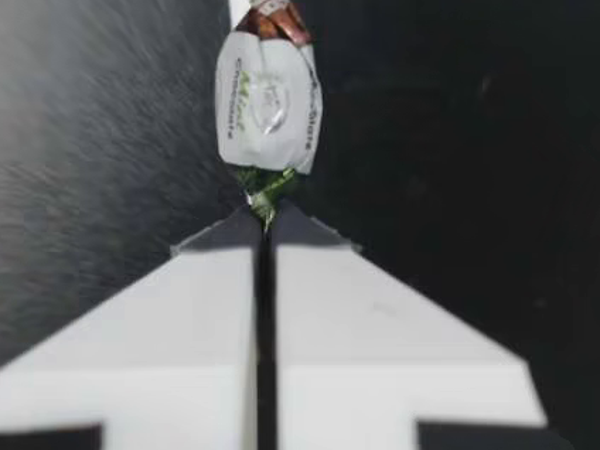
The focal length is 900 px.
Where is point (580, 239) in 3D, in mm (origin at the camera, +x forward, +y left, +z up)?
(224, -69, -4)

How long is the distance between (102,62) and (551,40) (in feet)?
0.350

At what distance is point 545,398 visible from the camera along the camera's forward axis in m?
0.231

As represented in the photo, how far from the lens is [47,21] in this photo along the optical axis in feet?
0.704

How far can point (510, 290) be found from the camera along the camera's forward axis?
22.6cm

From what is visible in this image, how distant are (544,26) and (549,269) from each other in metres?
0.059

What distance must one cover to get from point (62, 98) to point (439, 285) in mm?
103

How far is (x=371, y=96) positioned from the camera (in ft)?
0.717

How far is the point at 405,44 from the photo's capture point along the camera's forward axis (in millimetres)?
216

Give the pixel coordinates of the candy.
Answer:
(268, 102)

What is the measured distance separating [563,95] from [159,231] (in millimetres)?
103

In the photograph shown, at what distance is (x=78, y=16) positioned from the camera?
214 mm

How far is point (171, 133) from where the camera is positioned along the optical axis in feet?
0.720

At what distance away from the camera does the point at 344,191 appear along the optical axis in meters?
0.223

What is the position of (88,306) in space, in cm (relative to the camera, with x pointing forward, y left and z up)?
(22.7, 5.4, -2.1)
